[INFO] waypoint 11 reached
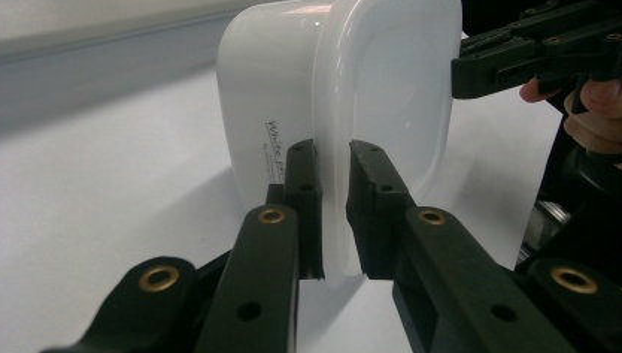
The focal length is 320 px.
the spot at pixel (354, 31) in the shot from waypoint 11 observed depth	11 cm
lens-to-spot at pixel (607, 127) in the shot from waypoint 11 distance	19 cm
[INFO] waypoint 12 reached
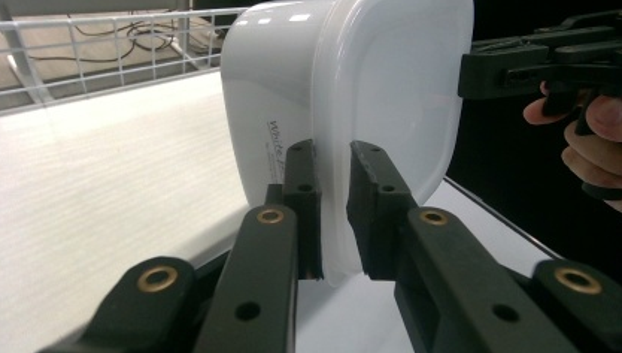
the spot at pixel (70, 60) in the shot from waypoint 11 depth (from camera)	19 cm
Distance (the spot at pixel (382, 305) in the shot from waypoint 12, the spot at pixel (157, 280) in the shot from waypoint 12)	39 cm
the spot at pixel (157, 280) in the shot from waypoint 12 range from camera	6 cm
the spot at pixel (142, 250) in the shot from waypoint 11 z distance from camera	15 cm
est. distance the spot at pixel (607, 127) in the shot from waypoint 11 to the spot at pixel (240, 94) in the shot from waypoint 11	22 cm
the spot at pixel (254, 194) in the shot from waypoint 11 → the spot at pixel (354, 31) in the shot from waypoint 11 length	9 cm
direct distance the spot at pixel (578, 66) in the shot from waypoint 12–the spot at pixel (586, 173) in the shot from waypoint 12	8 cm
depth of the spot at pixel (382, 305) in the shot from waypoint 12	40 cm
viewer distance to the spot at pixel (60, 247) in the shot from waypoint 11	14 cm
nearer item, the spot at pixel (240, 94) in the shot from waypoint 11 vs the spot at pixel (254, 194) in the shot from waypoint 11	the spot at pixel (240, 94) in the shot from waypoint 11
